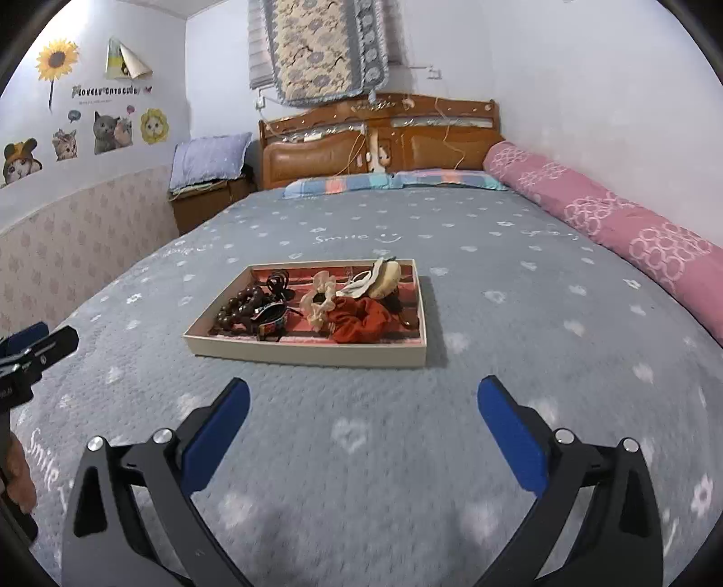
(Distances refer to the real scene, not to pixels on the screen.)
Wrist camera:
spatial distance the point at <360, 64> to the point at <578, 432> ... 84.7 inches
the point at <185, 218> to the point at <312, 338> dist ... 79.3 inches
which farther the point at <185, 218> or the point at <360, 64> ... the point at <185, 218>
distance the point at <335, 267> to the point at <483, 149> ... 65.7 inches
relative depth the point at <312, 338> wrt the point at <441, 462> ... 6.5 inches
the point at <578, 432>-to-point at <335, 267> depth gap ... 13.0 inches
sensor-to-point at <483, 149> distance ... 62.0 inches
